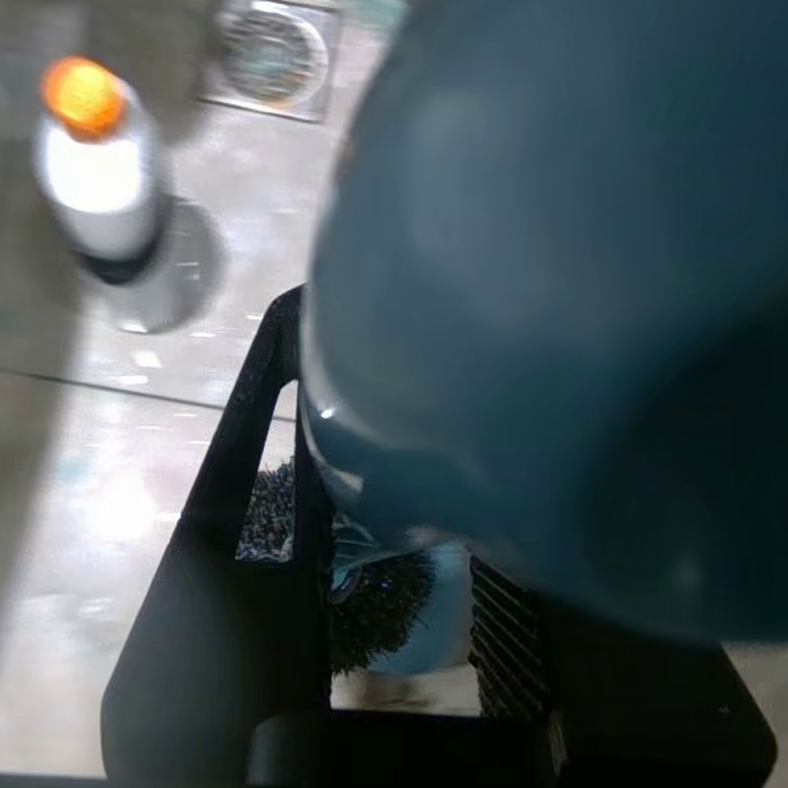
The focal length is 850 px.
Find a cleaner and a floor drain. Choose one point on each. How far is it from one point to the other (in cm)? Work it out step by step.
Cleaner: pixel (100, 174), depth ~ 39.7 cm
Floor drain: pixel (276, 36), depth ~ 67.7 cm
Difference in the image plane ~ 18.1 cm
Depth difference = 67.7 - 39.7 = 28.0 cm
Straight-line distance = sqrt(difference in the image plane**2 + depth difference**2) = sqrt(18.1**2 + 28.0**2) = 33.3 cm
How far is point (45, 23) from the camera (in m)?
0.66
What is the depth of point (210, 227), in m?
0.64
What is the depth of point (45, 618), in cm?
58.0
